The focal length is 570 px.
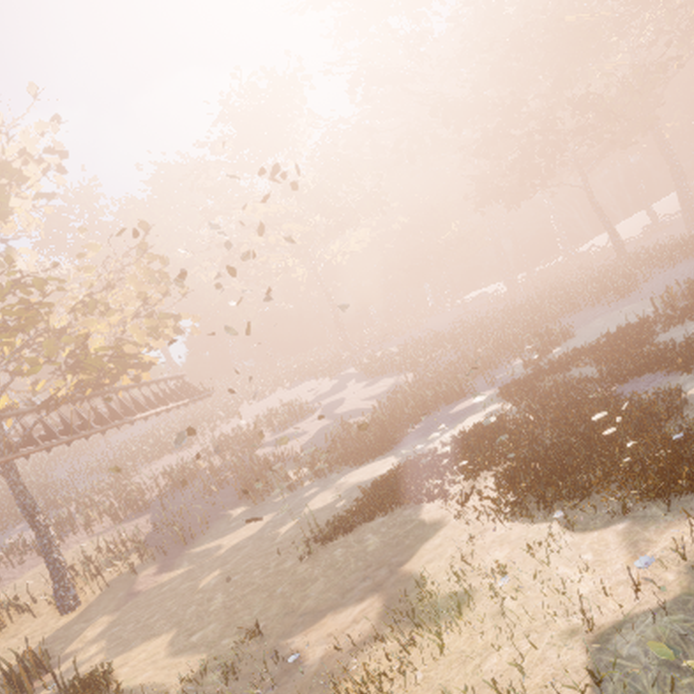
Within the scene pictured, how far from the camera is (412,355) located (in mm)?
40302

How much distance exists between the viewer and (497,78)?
152 ft

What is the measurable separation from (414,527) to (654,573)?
23.6ft

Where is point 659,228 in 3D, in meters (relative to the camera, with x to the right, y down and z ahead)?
(35.99, -13.47, 62.54)

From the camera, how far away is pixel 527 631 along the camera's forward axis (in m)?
7.29

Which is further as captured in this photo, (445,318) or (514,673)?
(445,318)

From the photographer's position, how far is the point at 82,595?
23.8 meters

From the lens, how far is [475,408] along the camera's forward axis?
23826 millimetres

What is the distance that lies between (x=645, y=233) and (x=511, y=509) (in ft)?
218

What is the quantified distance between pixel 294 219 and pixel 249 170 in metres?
5.93

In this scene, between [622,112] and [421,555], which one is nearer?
[421,555]

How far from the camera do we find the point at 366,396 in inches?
1499

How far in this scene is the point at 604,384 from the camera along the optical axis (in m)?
17.1

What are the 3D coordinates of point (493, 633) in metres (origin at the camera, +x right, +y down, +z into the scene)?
(2.09, 4.05, 7.72)

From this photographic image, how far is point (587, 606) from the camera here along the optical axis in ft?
23.0

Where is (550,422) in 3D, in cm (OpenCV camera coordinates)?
(569, 214, 1527)

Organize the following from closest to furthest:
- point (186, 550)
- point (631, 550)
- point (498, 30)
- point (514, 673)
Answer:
point (514, 673)
point (631, 550)
point (186, 550)
point (498, 30)

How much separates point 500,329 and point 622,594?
115 feet

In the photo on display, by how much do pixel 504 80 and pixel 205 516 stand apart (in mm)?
39058

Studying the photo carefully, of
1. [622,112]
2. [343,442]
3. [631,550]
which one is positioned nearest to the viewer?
[631,550]

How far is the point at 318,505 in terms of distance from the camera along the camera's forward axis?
20687 millimetres

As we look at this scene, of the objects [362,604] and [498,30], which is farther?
[498,30]

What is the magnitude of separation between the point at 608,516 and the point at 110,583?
851 inches
